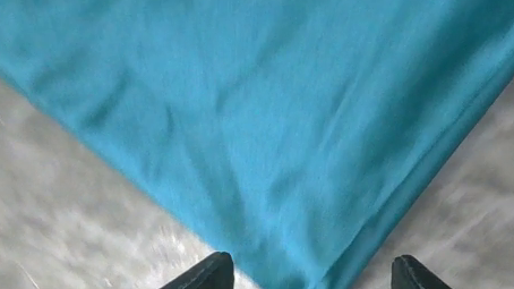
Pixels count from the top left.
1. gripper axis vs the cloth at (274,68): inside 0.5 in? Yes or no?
No
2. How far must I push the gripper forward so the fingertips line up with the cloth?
3.0 in
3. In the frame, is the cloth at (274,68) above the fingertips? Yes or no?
Yes
